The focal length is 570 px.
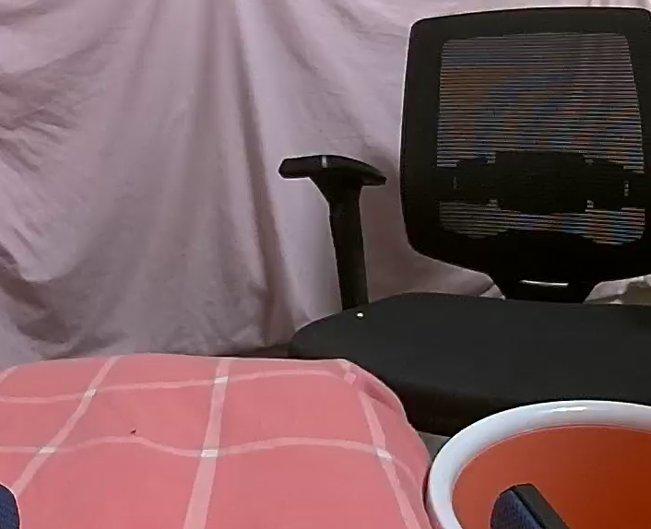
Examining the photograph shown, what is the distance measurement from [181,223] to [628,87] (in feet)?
2.973

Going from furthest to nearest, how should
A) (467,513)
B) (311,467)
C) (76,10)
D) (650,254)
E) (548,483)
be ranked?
1. (76,10)
2. (650,254)
3. (548,483)
4. (467,513)
5. (311,467)

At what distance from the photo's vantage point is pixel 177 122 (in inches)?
45.58

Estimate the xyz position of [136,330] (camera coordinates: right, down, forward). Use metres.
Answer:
(-0.413, 0.142, 1.194)

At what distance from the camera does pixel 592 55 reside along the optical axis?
0.829m

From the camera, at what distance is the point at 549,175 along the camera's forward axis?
34.18 inches

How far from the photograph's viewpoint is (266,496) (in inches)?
10.47

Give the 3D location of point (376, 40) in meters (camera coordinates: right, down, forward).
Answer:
(0.121, -0.488, 1.168)

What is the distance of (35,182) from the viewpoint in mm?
1139

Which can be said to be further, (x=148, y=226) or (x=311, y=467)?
(x=148, y=226)

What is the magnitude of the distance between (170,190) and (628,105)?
2.956 feet

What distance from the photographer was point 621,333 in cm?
60.8

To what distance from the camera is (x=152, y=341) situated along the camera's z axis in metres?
1.200

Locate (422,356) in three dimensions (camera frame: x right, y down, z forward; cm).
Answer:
(10.5, 9.6, 59.9)

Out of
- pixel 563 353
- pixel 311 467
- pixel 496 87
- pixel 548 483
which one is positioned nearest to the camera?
pixel 311 467

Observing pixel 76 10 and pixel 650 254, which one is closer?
pixel 650 254

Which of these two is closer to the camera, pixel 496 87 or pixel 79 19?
pixel 496 87

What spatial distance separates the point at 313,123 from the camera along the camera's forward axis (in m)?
1.164

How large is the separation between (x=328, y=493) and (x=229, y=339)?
3.136 feet

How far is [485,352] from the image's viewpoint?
59.7cm

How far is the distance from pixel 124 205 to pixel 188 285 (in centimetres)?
22.1

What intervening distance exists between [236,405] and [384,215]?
0.853 m
